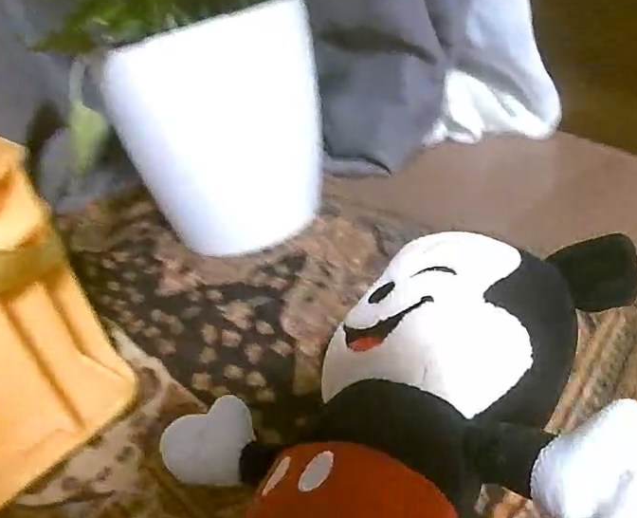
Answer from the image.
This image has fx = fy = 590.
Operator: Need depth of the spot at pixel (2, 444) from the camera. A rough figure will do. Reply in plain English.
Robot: Somewhere near 24 cm.
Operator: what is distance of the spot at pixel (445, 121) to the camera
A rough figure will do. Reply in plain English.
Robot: It's roughly 47 cm from the lens.
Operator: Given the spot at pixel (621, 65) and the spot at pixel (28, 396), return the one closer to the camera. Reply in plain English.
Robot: Going with the spot at pixel (28, 396).
